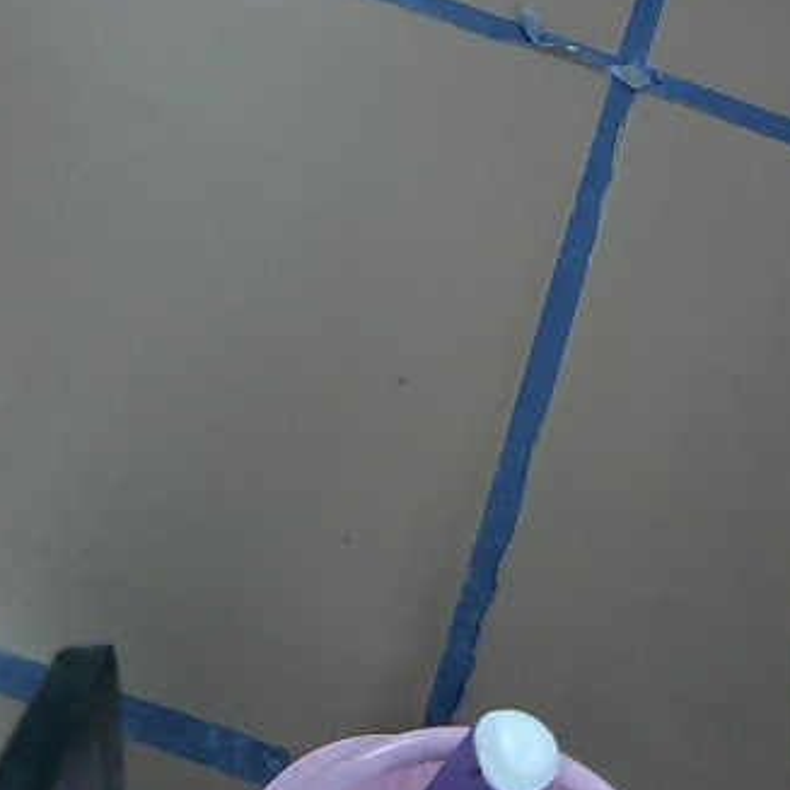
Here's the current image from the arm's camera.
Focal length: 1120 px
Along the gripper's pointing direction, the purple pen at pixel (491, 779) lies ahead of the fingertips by 2.9 centimetres.
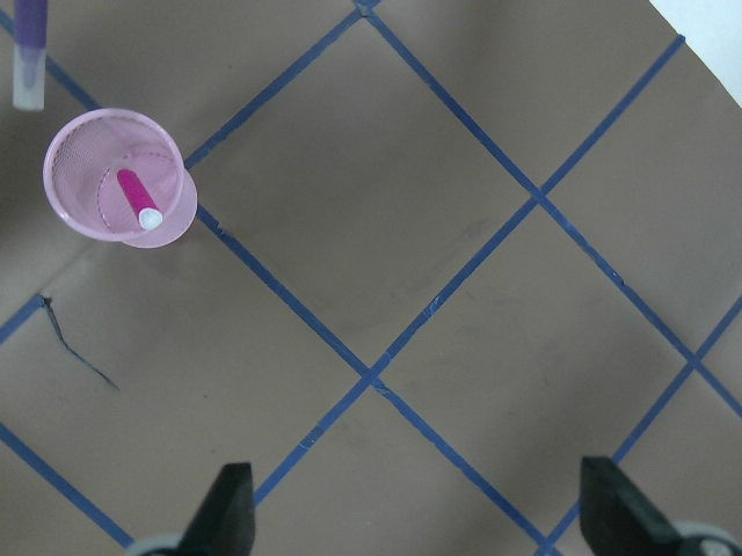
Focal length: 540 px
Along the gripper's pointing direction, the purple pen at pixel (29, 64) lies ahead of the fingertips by 17.6 centimetres.
